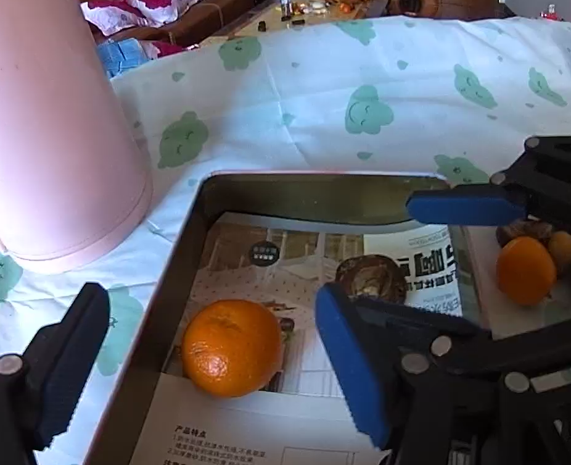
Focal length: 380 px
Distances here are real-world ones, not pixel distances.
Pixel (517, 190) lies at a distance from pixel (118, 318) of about 21.9 centimeters.
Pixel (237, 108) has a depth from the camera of 33.2 centimeters.
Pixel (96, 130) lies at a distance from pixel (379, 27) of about 31.6 centimeters.
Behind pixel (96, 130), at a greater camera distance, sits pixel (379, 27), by 15.0 centimeters.
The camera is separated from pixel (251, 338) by 15.6 centimeters.
